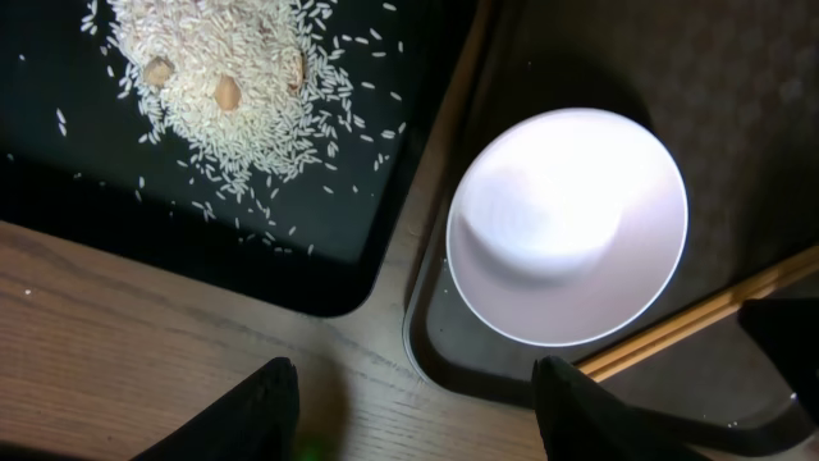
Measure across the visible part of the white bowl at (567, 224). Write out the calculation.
True span ≈ 12.1 cm
Edge pixels: (566, 109), (566, 345)
Apparent span = 345 − 109 = 236 px
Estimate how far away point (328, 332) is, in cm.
26.5
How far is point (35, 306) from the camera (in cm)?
25.0
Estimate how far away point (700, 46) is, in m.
0.226
